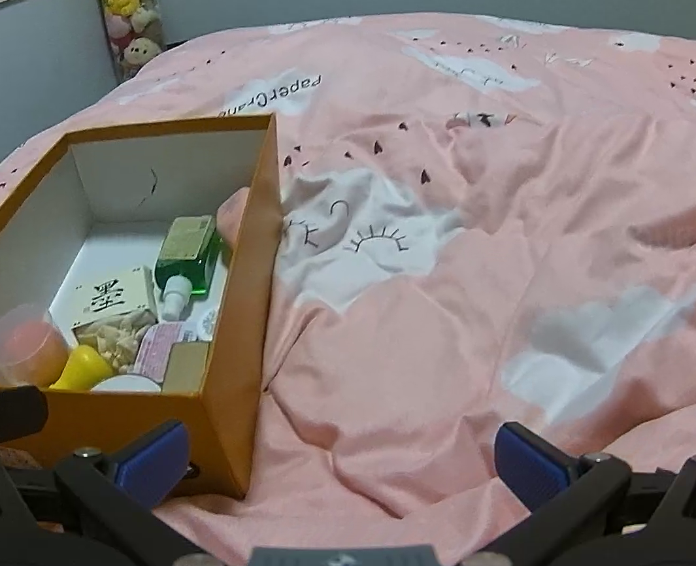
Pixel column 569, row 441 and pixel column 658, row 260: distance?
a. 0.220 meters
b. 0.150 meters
b
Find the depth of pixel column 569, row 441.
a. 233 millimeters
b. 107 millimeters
a
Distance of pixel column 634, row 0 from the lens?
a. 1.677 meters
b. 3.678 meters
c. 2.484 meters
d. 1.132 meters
a
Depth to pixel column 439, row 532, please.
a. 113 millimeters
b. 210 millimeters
b
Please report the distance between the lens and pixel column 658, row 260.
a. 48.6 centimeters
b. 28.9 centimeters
b
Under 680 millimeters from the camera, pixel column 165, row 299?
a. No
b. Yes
b
